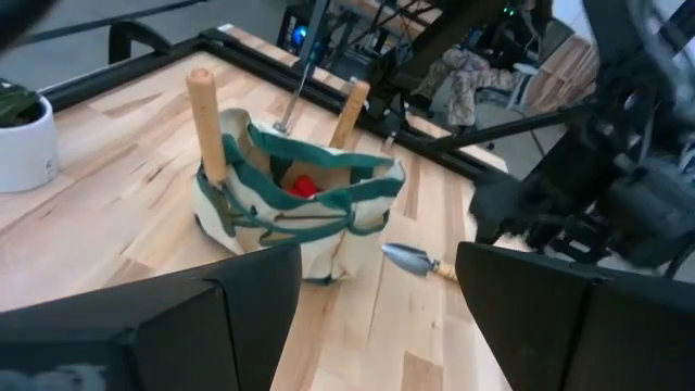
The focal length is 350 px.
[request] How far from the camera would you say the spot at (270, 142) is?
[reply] About 357 millimeters.
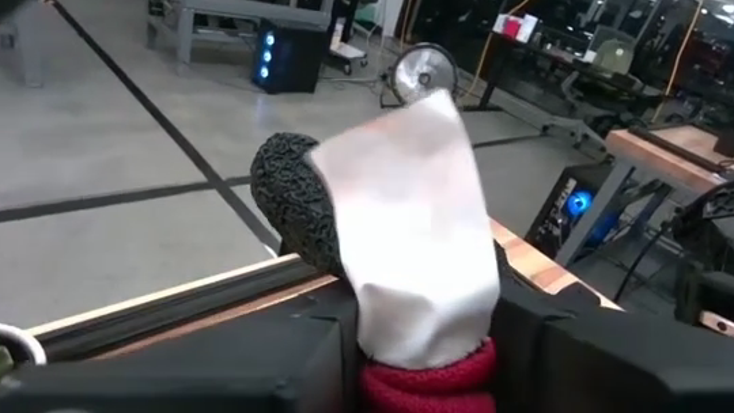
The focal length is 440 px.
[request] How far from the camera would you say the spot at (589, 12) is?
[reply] About 3970 millimeters.
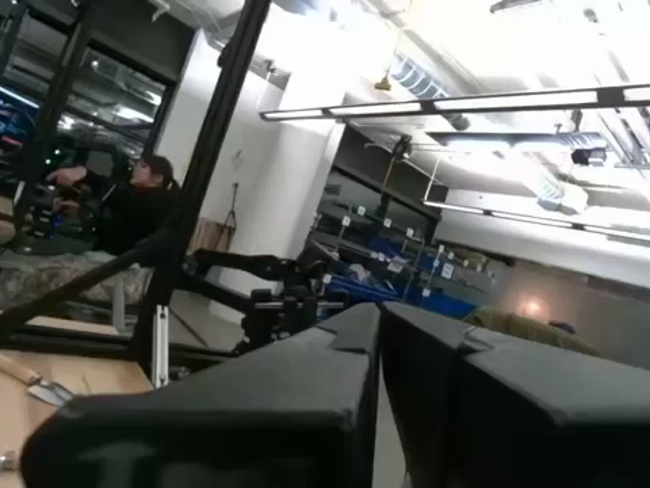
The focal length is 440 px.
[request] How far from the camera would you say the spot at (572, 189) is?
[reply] About 4644 millimeters.
